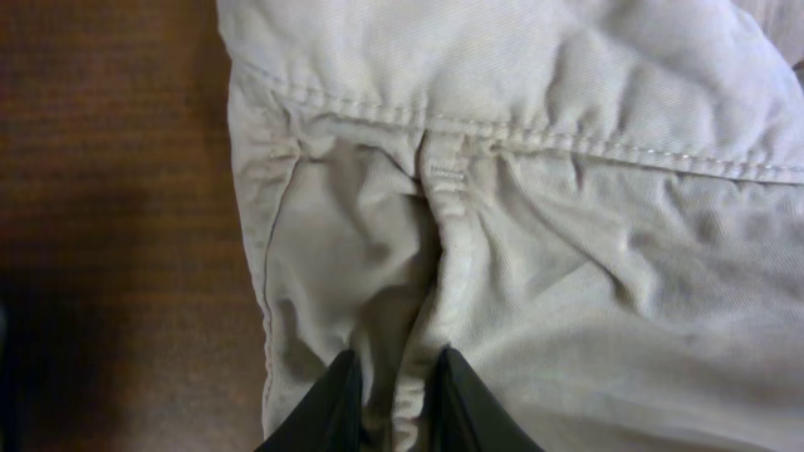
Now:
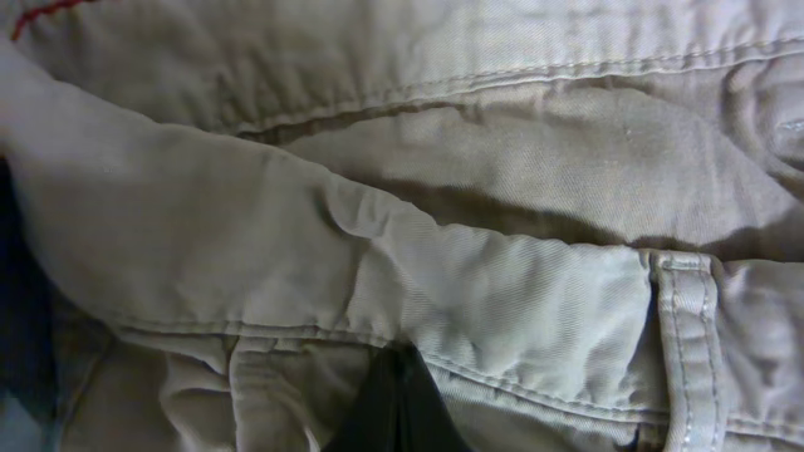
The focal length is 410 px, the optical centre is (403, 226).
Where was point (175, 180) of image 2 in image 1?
out of view
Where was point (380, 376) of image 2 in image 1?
on the gripper
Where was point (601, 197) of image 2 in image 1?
[353, 268]
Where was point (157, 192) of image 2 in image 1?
out of view
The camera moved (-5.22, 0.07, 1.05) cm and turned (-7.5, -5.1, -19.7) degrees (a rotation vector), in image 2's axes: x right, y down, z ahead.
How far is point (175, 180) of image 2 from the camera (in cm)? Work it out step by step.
Match in image 1: out of view, so can't triangulate
Estimated depth ≈ 9.3 cm
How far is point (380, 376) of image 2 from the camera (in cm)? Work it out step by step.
Match in image 1: it moves with the camera, so can't triangulate
Estimated depth ≈ 7.8 cm
